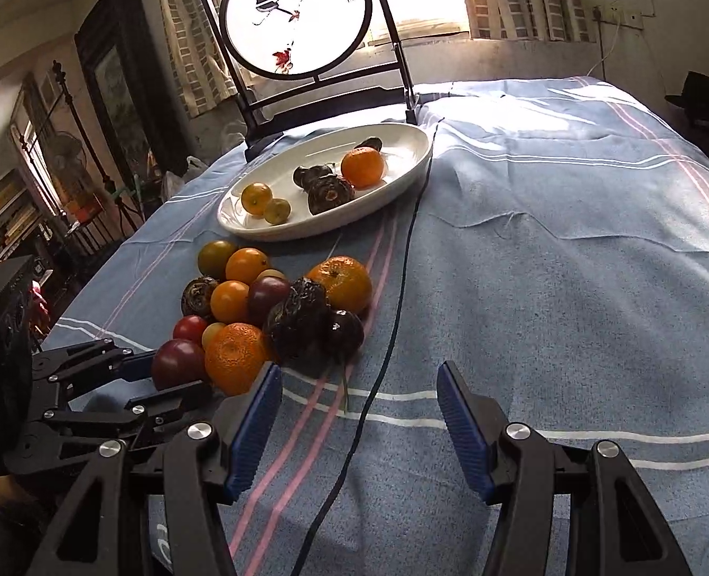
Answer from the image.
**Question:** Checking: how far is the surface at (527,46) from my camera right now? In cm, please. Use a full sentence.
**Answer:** The camera is separated from the surface at (527,46) by 80.3 centimetres.

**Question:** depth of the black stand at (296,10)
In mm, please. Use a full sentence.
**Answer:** From where the picture was taken, the black stand at (296,10) is about 439 millimetres away.

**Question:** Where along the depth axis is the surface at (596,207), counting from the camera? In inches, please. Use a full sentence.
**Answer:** The surface at (596,207) is at a depth of 8.3 inches.

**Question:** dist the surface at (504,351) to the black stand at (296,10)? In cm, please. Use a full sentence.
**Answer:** Taking depth into account, the surface at (504,351) and the black stand at (296,10) are 65.0 centimetres apart.

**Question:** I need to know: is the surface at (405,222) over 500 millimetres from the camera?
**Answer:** no

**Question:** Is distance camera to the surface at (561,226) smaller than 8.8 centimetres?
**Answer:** no

